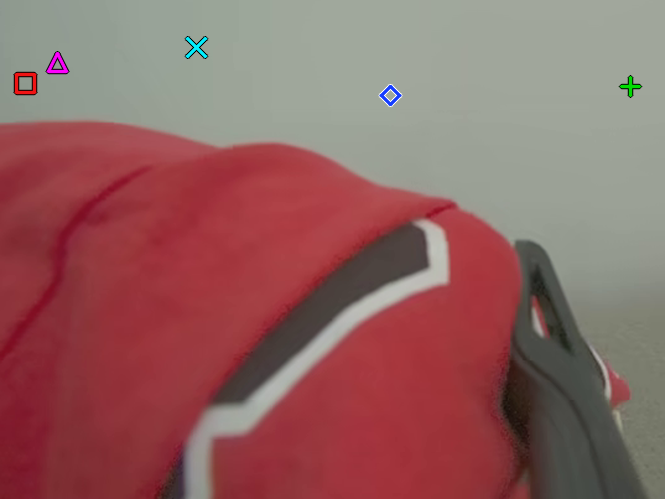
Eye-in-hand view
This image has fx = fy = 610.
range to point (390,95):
442 millimetres
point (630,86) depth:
458 millimetres
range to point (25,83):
413 millimetres
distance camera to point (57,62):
409 millimetres
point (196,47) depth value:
413 millimetres
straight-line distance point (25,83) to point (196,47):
97 millimetres
